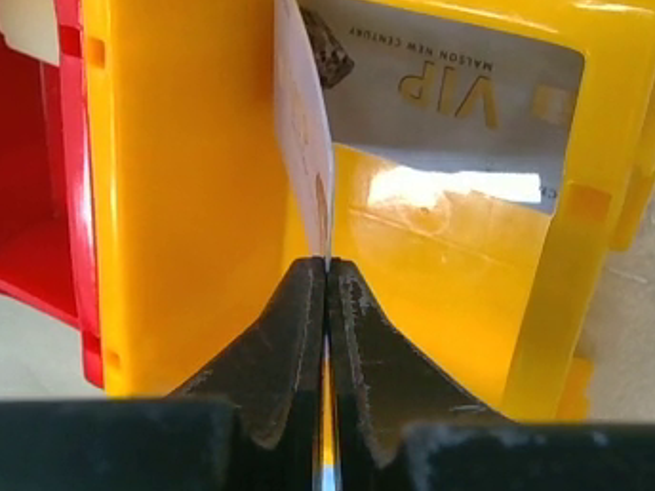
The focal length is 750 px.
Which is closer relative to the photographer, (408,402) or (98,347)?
(408,402)

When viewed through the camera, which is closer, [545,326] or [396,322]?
[545,326]

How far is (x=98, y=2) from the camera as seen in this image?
158mm

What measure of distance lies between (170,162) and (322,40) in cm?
5.1

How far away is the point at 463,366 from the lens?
0.24m

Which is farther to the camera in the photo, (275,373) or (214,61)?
(214,61)

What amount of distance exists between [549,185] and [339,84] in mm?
60

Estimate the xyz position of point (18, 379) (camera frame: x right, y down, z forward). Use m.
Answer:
(-0.169, 0.073, 0.417)

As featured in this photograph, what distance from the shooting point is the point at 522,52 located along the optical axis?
0.546 ft

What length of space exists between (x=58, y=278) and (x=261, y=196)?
0.11m

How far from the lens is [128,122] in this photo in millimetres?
173

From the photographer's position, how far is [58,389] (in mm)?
398

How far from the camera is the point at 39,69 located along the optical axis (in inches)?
11.45

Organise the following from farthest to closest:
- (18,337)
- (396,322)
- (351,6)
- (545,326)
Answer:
(18,337) > (396,322) > (351,6) > (545,326)

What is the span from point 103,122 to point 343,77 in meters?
0.06

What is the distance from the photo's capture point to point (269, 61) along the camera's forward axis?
0.683ft

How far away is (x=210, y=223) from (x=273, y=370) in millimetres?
130

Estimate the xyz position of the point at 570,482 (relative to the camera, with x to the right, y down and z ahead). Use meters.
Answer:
(0.010, 0.010, 0.032)

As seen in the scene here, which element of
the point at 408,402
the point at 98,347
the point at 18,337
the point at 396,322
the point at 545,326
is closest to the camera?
the point at 408,402

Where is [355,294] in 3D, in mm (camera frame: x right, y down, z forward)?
(4, 8, 121)

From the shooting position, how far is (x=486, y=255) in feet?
0.73

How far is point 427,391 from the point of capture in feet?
0.28

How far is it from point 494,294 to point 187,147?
101 millimetres
